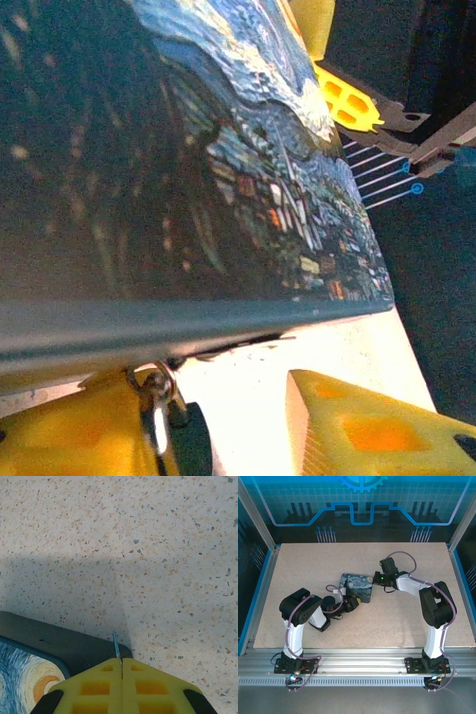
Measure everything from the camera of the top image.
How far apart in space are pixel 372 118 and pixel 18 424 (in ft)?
0.531

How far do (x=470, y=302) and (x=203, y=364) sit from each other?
602 millimetres

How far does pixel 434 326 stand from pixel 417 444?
0.664 metres

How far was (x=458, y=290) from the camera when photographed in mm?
640

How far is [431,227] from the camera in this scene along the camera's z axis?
654mm

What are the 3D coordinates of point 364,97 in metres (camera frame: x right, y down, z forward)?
(0.049, -0.055, 0.161)

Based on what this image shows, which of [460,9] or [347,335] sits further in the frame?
[347,335]

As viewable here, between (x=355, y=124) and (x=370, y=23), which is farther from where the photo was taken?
(x=355, y=124)

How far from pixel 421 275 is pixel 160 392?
0.660m

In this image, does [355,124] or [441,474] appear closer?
[441,474]

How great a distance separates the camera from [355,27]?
0.156 metres

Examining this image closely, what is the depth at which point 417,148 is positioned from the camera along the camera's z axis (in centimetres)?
18.0

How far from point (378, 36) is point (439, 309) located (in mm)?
591

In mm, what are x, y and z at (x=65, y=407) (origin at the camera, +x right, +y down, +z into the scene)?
(-30, 29, 70)

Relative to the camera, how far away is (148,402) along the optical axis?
7.2 centimetres

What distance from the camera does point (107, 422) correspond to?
0.220ft

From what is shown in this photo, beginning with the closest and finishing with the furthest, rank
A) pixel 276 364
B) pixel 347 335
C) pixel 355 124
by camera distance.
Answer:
pixel 355 124, pixel 276 364, pixel 347 335

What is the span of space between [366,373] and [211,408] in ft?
0.764

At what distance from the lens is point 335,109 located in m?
0.182

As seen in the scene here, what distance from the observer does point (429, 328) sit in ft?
2.160

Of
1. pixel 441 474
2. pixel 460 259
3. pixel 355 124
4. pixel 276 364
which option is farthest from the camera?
pixel 460 259

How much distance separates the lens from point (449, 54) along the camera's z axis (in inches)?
6.25

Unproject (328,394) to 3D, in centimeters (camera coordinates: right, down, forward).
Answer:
(1.7, 3.0, 7.8)
